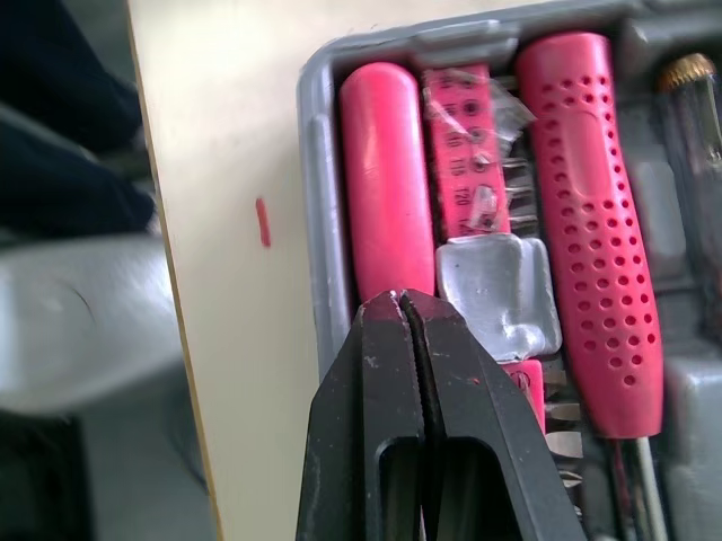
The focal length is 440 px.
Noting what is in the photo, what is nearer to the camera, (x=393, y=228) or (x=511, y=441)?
(x=511, y=441)

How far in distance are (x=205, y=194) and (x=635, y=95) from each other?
4.91 inches

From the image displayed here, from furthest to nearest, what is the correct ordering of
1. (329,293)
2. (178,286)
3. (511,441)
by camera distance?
(178,286), (329,293), (511,441)

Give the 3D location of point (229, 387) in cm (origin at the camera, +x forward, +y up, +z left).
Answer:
(12.6, -3.3, 3.9)

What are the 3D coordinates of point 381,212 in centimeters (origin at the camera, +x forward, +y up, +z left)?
(10.1, 1.4, -0.3)

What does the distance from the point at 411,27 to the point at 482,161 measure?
1.41 inches

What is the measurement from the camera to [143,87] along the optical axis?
0.448ft

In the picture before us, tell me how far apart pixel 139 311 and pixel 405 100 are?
0.235m

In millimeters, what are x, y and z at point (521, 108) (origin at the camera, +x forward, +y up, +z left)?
(112, 42, -39)

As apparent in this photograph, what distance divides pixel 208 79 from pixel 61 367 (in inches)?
7.96

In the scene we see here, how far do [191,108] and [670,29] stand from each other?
0.130m

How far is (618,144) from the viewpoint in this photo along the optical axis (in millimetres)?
111

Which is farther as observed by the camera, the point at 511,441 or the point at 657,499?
the point at 657,499

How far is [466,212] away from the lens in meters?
0.108

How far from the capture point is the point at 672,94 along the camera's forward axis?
0.115 meters

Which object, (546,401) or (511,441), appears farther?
(546,401)

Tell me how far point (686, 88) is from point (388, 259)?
0.089 m

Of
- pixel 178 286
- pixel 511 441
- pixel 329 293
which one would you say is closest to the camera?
pixel 511 441

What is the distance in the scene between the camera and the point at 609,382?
105mm

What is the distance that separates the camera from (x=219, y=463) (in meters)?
0.125

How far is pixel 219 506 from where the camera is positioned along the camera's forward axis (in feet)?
0.412

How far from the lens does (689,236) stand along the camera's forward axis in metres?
0.116

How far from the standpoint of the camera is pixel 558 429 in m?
0.111
